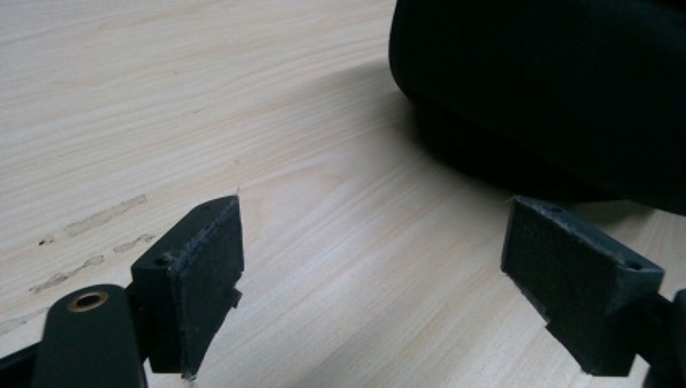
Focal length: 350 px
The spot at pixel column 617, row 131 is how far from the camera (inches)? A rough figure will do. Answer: 6
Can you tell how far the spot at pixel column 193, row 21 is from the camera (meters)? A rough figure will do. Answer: 0.33
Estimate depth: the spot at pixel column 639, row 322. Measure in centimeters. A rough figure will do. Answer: 7
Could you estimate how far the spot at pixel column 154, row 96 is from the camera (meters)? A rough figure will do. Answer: 0.25
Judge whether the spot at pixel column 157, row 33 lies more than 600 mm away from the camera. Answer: No.
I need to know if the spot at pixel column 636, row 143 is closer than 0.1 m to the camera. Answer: No.
